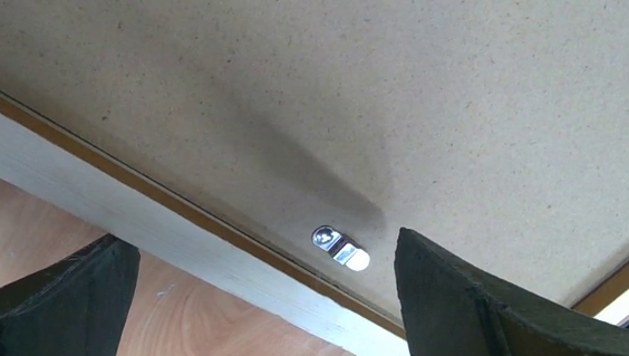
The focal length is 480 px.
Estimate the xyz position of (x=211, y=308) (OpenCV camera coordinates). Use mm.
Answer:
(-38, 47, 172)

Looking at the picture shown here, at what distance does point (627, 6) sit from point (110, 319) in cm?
17.2

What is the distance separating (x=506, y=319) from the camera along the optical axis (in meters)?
0.08

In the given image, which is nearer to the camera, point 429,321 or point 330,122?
point 429,321

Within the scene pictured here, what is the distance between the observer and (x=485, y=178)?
0.17 m

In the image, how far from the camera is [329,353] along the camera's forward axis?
0.20m

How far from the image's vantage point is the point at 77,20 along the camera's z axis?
11.2 centimetres

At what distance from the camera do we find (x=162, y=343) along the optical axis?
0.17 meters

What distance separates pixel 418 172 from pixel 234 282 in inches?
2.79

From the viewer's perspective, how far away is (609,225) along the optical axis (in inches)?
7.82

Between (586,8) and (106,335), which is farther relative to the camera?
(586,8)

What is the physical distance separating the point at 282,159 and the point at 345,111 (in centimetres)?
2.3

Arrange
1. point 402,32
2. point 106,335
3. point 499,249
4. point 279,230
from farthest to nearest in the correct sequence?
point 499,249
point 279,230
point 402,32
point 106,335

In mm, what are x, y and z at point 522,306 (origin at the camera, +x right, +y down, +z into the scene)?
(38, 23, 91)

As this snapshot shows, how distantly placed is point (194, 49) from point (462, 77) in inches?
3.12

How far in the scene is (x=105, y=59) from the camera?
0.12 m

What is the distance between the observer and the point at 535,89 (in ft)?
0.52
